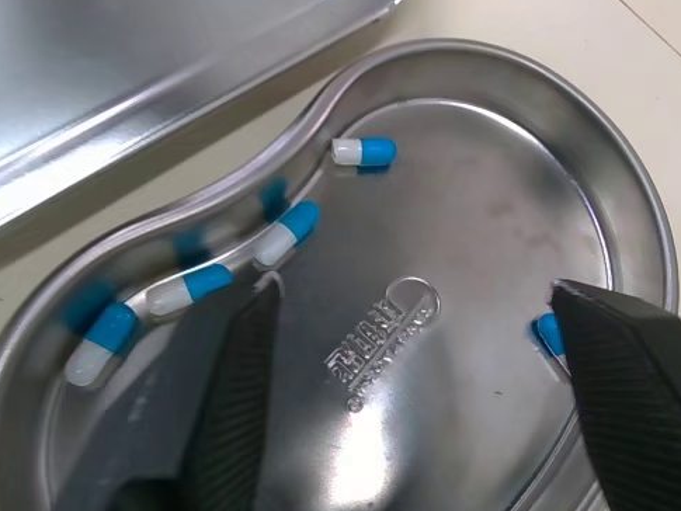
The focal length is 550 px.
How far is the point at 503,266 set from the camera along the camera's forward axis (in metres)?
0.155

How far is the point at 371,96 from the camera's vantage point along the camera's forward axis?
0.499 ft

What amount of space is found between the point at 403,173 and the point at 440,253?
26mm

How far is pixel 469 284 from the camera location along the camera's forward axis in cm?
15.1

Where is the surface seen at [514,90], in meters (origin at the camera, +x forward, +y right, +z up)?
(0.158, 0.051, 0.049)

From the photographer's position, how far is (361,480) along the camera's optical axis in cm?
13.1

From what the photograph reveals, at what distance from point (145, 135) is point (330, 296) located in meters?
0.059

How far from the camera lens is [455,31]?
0.609 ft

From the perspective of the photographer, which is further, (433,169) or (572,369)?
(433,169)

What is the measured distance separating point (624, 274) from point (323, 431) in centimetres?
9.5

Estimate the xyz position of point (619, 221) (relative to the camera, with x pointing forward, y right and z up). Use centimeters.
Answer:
(15.3, 8.1, 1.0)

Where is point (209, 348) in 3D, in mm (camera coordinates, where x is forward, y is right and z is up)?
(74, -17, -12)

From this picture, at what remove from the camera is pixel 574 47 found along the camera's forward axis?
19.3 cm

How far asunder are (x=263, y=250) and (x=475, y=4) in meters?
0.122

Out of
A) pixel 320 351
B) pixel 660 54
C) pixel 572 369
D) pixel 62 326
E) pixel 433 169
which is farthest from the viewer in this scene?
pixel 660 54

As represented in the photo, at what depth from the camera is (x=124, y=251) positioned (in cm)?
12.1

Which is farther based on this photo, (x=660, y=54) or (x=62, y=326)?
(x=660, y=54)

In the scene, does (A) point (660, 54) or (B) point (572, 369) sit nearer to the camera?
(B) point (572, 369)

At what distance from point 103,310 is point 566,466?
118 millimetres

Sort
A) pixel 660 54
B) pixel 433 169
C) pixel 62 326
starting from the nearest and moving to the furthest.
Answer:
pixel 62 326, pixel 433 169, pixel 660 54

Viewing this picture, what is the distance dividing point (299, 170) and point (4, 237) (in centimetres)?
7.3

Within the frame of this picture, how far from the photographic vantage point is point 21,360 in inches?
4.30

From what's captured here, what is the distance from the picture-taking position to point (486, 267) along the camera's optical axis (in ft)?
0.505
